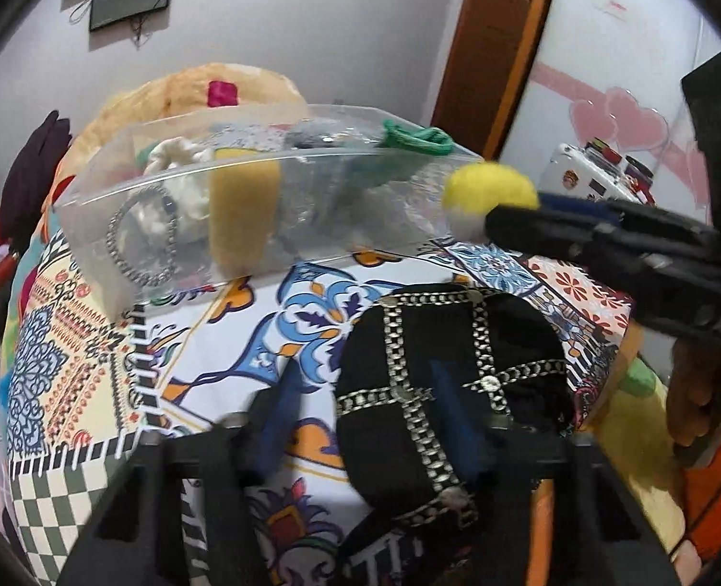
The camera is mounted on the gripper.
Is the spot at (200, 446) more in the foreground than the spot at (468, 56)? (Y/N)
Answer: Y
What's the z-distance of the spot at (535, 108) from the camera (centimeters)?
Answer: 90.5 cm
Of the two, the spot at (237, 392) and the spot at (486, 445), which one is farther back?
Answer: the spot at (237, 392)
